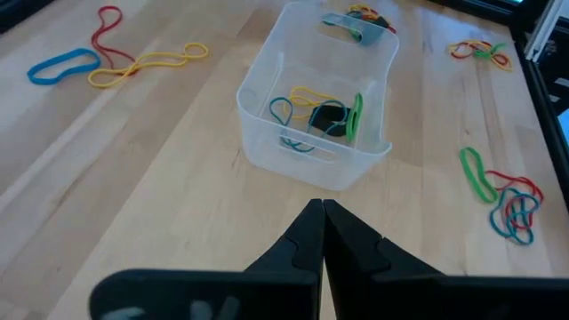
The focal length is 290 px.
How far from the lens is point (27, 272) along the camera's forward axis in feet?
0.706

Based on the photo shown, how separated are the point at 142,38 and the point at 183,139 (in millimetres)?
176

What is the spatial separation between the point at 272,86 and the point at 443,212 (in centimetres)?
24.7

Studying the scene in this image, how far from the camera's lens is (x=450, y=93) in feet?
1.410

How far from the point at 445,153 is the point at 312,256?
0.356m

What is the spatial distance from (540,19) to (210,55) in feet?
1.975

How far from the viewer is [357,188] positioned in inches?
12.18

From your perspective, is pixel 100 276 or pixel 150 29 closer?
pixel 100 276

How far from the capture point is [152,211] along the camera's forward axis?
10.12 inches

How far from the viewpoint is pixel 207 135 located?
0.312 metres

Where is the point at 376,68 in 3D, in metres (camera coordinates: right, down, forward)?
(0.114, -0.121, 0.367)

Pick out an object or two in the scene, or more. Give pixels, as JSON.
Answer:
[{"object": "clear bin", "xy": [316, 116]}]

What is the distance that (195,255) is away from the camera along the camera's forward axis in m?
0.243

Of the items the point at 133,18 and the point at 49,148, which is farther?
the point at 133,18

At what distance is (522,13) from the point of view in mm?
577

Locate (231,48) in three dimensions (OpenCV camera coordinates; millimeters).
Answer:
(-77, -159, 398)

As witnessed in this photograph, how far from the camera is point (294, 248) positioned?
68 mm
